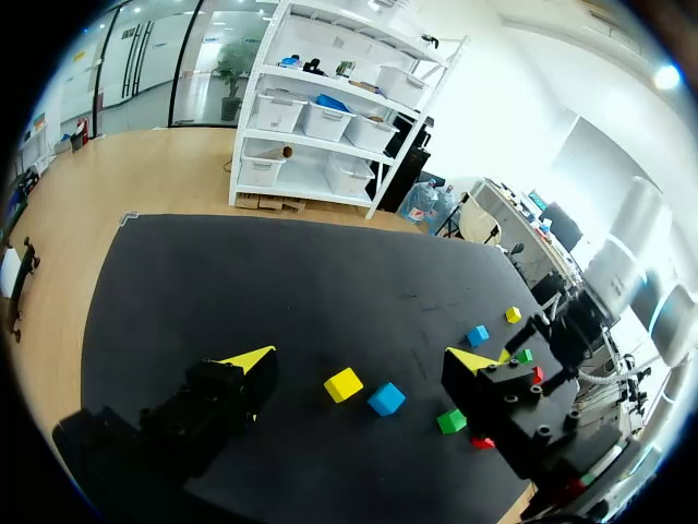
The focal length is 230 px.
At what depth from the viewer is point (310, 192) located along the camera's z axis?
1553 millimetres

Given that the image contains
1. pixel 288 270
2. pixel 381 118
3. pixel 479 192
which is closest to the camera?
pixel 288 270

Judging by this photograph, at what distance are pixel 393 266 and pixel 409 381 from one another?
0.23m

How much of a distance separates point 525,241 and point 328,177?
2.56 meters

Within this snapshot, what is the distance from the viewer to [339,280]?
1.232 feet

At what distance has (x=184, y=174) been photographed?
1.38m

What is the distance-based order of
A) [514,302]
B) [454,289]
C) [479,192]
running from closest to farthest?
[454,289] → [514,302] → [479,192]

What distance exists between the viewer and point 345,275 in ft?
1.27

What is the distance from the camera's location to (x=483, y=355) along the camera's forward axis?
39.0 centimetres

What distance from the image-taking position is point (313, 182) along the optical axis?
5.414ft

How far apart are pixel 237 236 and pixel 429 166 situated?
90.57 inches

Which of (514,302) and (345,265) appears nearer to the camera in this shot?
(345,265)

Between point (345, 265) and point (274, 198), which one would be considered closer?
point (345, 265)

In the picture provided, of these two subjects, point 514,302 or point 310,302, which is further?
point 514,302

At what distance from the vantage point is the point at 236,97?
197.3 centimetres

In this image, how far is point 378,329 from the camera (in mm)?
342

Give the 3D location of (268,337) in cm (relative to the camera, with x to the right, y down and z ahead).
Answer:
(-11.3, 8.9, 26.2)

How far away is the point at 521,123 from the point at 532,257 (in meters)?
1.71

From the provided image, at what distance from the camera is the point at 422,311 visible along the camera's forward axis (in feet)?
1.33

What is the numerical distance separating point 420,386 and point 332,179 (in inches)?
64.62

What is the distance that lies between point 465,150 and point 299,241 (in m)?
2.45

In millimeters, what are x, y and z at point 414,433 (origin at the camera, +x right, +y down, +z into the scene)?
(74, 224, 242)

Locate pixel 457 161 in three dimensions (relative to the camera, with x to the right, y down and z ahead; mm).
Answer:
(1085, -1173, 2190)
